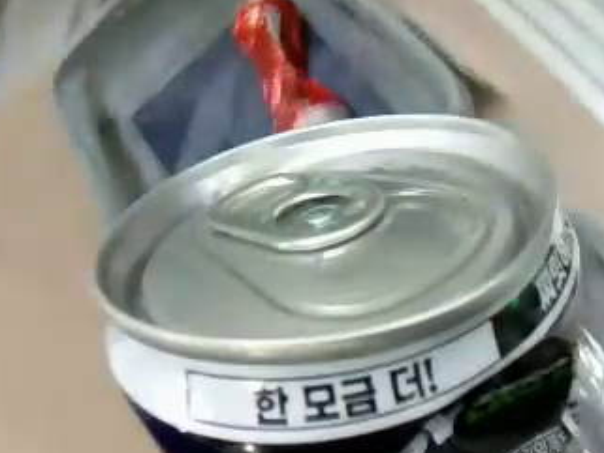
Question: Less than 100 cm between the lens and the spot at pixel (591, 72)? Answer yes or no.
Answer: Yes.

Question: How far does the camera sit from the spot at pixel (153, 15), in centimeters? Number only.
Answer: 54.0

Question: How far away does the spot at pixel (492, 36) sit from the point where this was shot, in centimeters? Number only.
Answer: 46.1

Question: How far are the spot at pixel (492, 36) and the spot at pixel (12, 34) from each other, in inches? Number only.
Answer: 78.8

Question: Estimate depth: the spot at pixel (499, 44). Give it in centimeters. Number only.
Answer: 45.7

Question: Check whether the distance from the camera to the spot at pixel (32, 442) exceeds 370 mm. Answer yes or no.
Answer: Yes.

